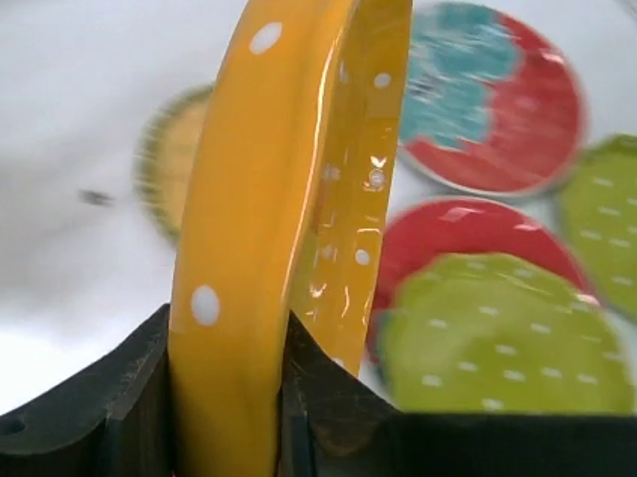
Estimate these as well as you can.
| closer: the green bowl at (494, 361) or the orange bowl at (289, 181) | The orange bowl |
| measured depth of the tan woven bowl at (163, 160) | 481 mm |
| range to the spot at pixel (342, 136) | 215 mm |
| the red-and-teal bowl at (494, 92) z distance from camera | 599 mm |
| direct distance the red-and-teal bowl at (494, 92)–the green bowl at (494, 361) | 274 mm |
